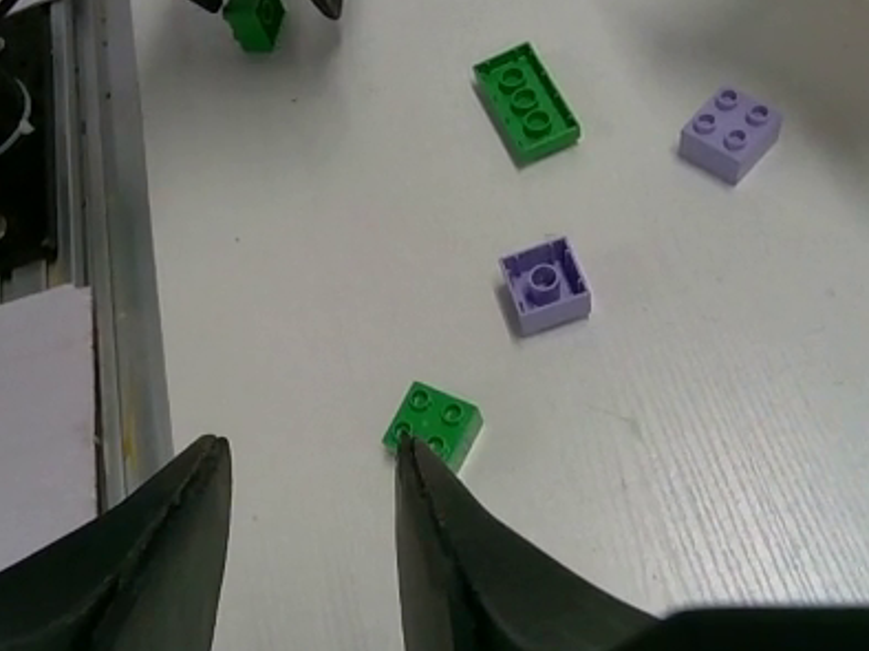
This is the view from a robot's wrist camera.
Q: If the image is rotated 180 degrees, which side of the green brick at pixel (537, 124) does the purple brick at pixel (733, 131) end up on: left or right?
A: Left
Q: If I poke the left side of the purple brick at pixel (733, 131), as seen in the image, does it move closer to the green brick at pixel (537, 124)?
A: No
